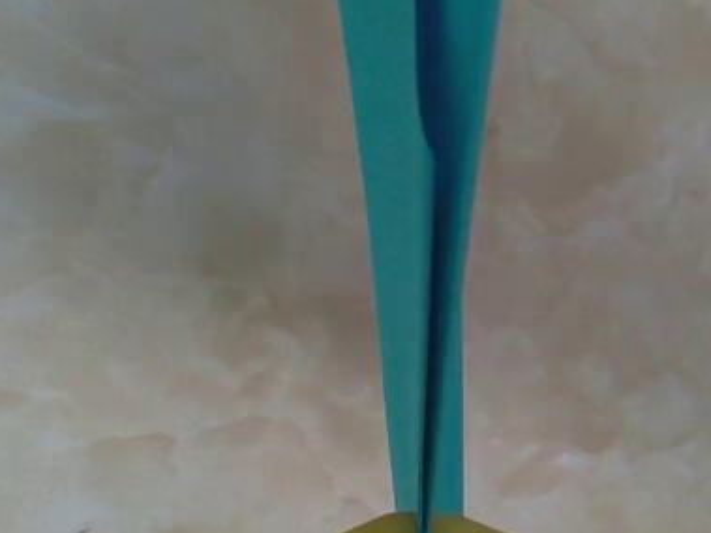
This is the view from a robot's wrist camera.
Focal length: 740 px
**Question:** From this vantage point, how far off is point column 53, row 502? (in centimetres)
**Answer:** 17.4 centimeters.

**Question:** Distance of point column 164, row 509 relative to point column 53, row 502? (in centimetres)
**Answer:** 2.6 centimeters.

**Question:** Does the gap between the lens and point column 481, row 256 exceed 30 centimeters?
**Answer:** No.

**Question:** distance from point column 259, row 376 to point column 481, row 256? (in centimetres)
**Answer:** 7.8 centimeters.

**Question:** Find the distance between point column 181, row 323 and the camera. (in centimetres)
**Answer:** 18.5 centimeters.

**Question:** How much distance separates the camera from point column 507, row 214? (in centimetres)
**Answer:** 23.0 centimeters.

